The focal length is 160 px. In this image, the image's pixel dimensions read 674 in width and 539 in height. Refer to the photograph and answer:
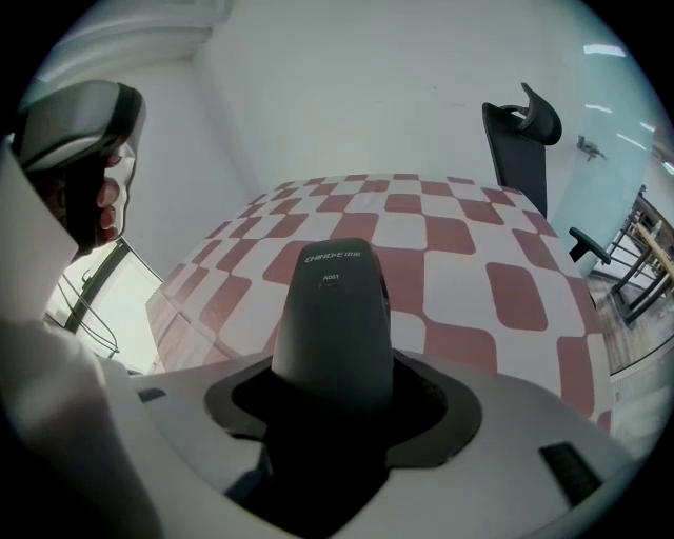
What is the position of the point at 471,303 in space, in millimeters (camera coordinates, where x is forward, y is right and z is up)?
(123, 125, -32)

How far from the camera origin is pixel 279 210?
0.36 meters

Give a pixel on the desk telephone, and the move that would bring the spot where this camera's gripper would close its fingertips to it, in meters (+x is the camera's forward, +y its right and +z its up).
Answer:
(334, 306), offset (-0.023, 0.005, 0.033)

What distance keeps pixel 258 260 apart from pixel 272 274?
0.170 feet

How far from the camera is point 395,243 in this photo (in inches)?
7.78

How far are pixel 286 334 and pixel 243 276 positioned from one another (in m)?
0.17

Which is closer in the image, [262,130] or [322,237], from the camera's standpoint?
[322,237]

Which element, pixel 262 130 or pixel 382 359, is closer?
pixel 382 359

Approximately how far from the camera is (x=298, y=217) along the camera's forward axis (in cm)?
30.8

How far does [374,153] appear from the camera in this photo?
0.78 metres

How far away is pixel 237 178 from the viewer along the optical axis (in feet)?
3.82

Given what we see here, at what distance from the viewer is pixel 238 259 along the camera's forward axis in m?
0.25

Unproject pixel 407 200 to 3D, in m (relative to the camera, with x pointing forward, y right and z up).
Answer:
(0.272, 0.129, 0.131)

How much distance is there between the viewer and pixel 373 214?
0.26 metres

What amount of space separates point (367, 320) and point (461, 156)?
3.440 feet

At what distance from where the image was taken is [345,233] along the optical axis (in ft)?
0.77

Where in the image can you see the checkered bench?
[494,285]

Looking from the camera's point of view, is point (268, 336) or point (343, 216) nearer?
point (268, 336)

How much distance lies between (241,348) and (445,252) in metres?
0.25
